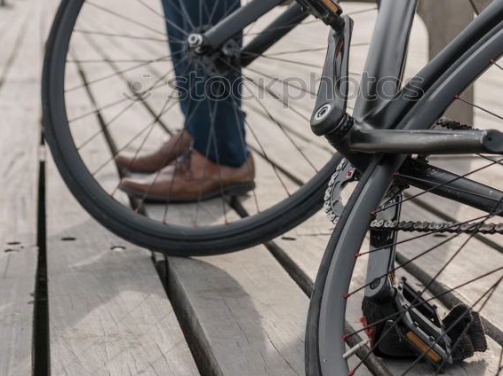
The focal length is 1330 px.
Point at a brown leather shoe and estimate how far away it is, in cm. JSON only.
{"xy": [193, 181], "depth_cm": 266.6}
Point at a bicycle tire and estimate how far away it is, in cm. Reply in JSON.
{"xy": [60, 66], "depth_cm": 240.2}
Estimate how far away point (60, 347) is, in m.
2.002
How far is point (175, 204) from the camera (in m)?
2.671
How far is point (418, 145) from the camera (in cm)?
179.6
